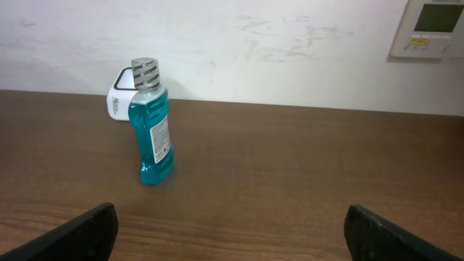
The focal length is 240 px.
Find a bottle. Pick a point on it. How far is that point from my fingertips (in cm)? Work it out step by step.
Where the fingertips would meet: pixel (229, 216), depth: about 9.5 cm
Bottle: pixel (148, 107), depth: about 28.7 cm
Ahead = object depth - fingertip depth = 28.7 - 9.5 = 19.2 cm
Right of the fingertips: about -9.9 cm
Down from the fingertips: about -6.2 cm
Distance = sqrt(ahead^2 + right^2 + down^2) = sqrt(19.2^2 + (-9.9)^2 + (-6.2)^2) = 22.5 cm
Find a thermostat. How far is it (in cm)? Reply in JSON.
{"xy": [431, 32], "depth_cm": 51.2}
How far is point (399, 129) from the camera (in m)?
0.53
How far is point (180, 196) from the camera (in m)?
0.33
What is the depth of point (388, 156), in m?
0.43
